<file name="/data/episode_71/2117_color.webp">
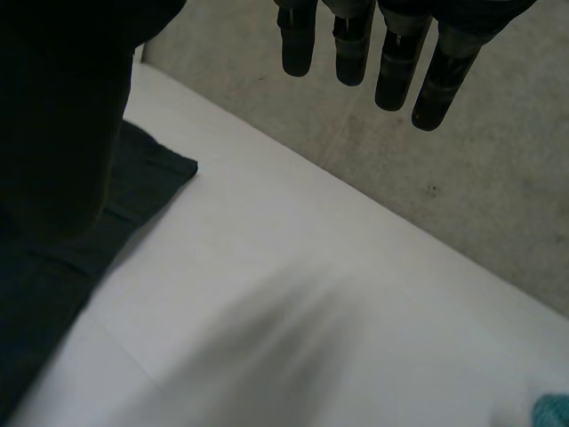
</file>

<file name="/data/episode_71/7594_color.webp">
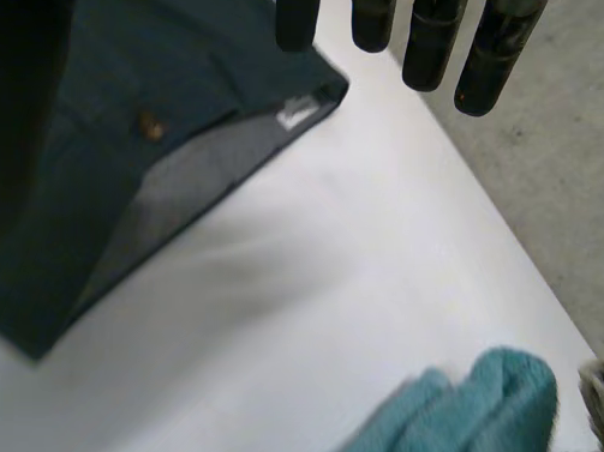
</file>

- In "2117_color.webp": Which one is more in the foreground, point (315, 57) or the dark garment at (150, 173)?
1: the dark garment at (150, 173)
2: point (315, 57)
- 1
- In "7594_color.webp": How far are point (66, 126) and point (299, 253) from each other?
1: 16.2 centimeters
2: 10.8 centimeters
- 1
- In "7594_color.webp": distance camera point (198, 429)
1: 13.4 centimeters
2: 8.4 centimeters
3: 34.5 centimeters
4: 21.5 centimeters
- 4
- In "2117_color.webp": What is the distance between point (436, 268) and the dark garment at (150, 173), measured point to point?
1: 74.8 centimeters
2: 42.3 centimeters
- 2
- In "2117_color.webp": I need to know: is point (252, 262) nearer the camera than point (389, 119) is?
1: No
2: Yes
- 2
